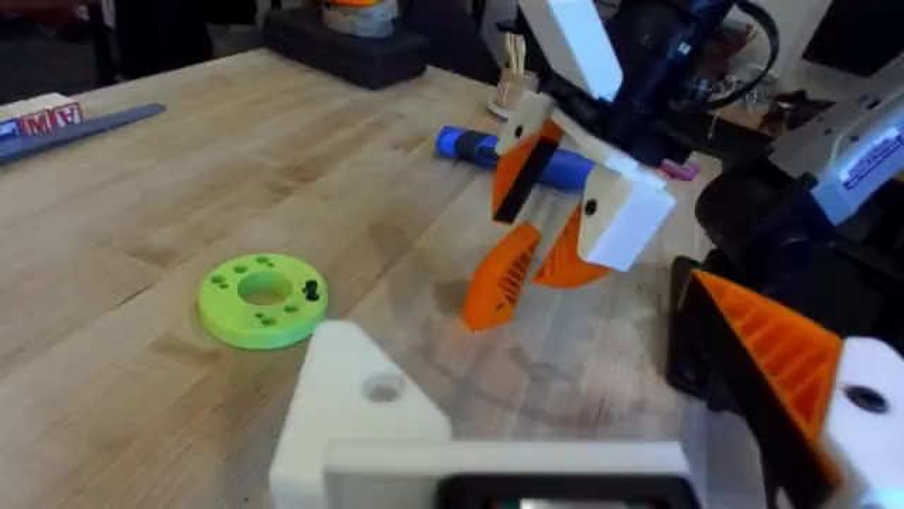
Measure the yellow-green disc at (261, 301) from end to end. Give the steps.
Physical size: about 8.7 cm
Opposite edges: (198, 301), (326, 301)
Size in pixels = 326 - 198 = 128 px
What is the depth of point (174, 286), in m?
0.390
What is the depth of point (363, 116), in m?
0.722
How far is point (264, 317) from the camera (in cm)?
35.7
